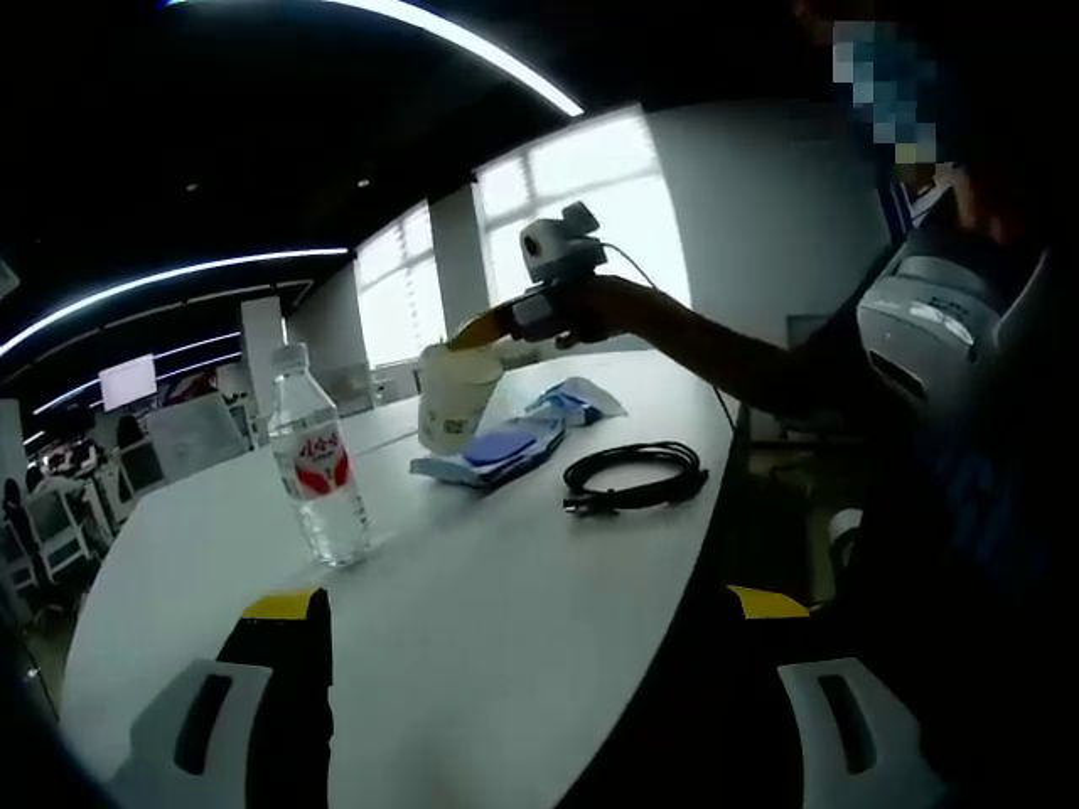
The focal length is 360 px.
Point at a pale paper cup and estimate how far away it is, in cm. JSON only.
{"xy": [452, 396], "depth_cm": 28.7}
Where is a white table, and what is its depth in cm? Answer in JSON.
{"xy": [489, 624], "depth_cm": 17.8}
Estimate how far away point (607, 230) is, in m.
2.411
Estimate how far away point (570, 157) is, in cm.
232.9
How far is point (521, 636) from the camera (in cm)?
16.6
